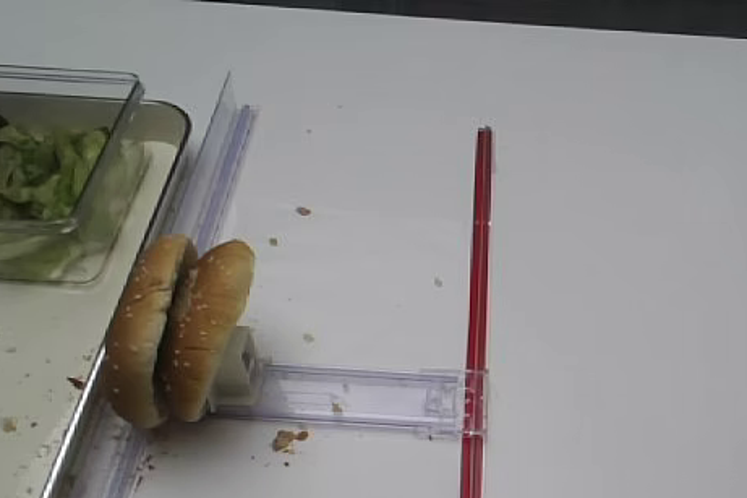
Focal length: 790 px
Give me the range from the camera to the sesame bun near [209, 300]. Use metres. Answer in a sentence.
Looking through the camera, the sesame bun near [209, 300] is about 0.340 metres away.
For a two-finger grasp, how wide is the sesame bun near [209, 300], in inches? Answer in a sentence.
For the sesame bun near [209, 300], the width is 1.0 inches.
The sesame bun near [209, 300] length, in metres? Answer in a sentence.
The physical length of the sesame bun near [209, 300] comes to roughly 0.081 metres.
